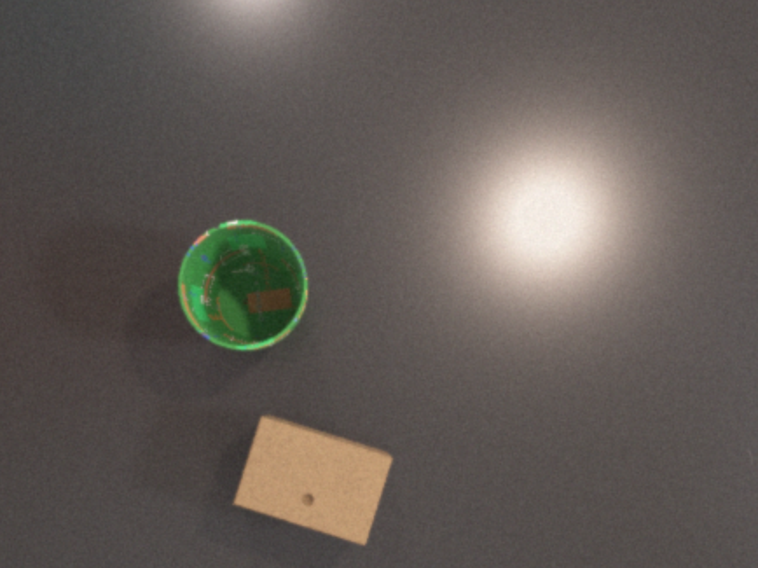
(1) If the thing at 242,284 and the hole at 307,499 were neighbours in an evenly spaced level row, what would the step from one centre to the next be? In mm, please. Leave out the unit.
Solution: 96
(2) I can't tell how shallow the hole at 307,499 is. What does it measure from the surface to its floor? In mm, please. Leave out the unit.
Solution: 3
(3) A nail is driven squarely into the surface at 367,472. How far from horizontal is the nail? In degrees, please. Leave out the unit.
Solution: 90
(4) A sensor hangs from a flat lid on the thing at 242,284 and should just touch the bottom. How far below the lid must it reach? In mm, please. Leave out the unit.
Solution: 66
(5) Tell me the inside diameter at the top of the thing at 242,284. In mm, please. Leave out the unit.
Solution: 51
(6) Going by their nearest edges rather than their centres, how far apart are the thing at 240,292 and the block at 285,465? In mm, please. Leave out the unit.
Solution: 29
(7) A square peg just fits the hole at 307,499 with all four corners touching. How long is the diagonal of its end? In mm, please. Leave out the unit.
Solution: 5
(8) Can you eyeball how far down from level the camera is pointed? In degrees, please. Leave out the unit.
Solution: 83
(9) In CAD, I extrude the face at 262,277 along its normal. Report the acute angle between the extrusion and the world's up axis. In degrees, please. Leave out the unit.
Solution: 0
